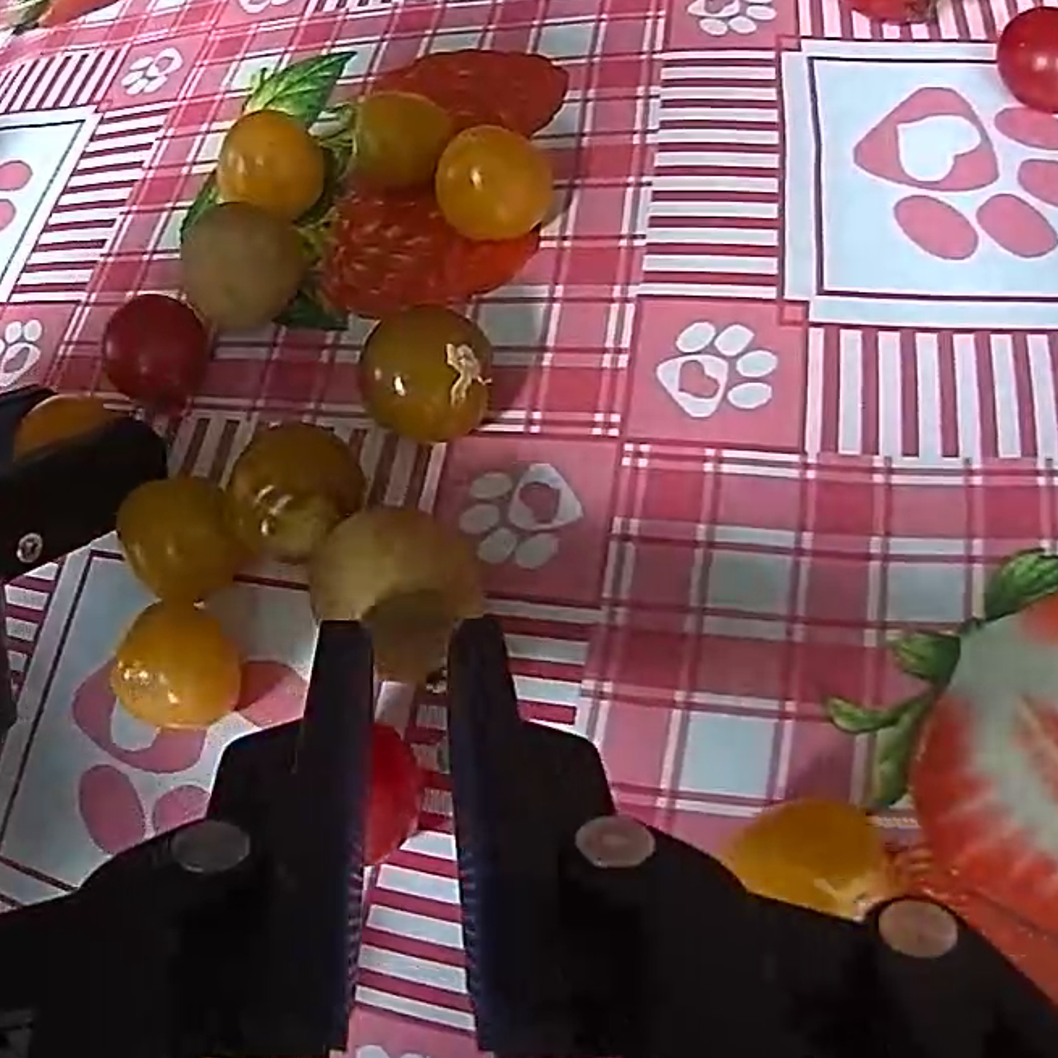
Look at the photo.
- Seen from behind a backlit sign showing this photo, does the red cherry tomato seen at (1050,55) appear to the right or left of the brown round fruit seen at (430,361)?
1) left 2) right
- 1
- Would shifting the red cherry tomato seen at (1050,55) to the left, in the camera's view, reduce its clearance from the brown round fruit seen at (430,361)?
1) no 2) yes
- 2
